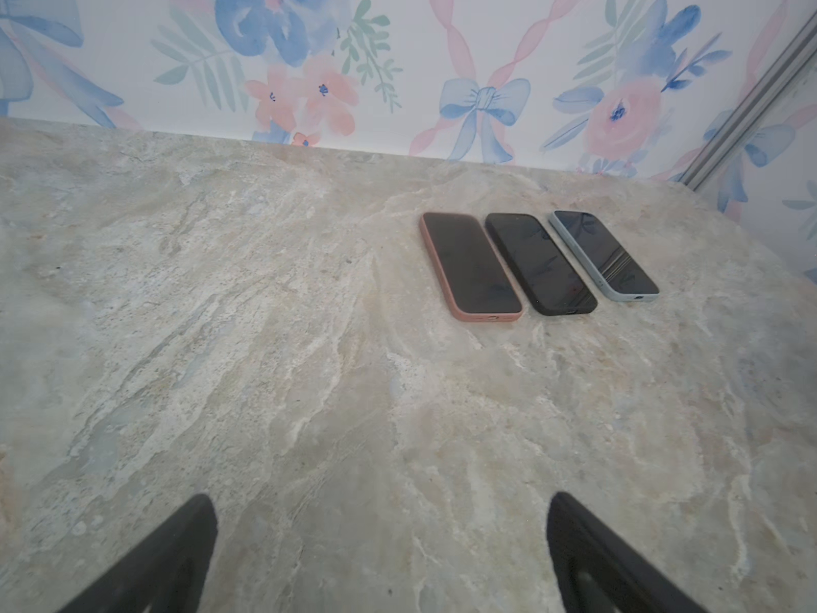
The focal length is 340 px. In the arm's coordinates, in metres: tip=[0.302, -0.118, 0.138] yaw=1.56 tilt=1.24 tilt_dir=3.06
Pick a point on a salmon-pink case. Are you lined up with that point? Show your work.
Salmon-pink case: at (459, 313)
Where the gripper would land if lowered straight down: (334, 586)
Error right in the image ≈ 0.098 m
Error up in the image ≈ 0.188 m
Image right, in the arm's axes = (cos(yaw), sin(yaw)) = (cos(1.56), sin(1.56)) = (0.011, 1.000)
Image up, in the arm's axes = (-sin(yaw), cos(yaw)) = (-1.000, 0.011)
Move = error right × image right + error up × image up = 0.098 × (0.011, 1.000) + 0.188 × (-1.000, 0.011) = (-0.187, 0.100) m
Target = tip + move = (0.302, -0.118) + (-0.187, 0.100) = (0.115, -0.018) m
Length of the move = √((-0.187)² + 0.100²) = 0.212 m
Lined up (within 0.02 m)? 0.212 ≥ 0.02, so no
